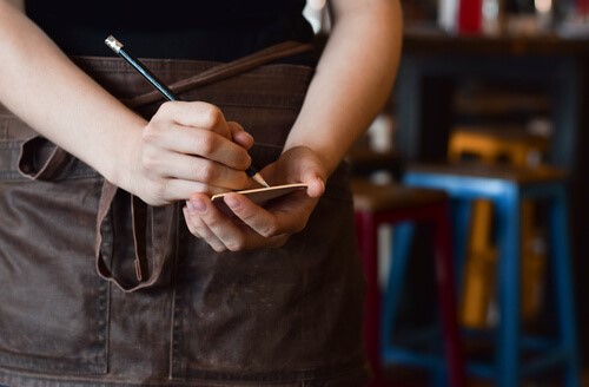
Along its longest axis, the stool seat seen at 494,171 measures 0.3 m.
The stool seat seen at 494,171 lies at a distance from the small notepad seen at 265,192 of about 1.9 m.
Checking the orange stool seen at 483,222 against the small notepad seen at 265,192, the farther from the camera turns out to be the orange stool.
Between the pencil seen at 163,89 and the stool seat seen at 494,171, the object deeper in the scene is the stool seat.
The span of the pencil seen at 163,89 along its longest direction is 0.2 m.
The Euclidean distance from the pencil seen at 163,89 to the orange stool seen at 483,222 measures 2.3 m.
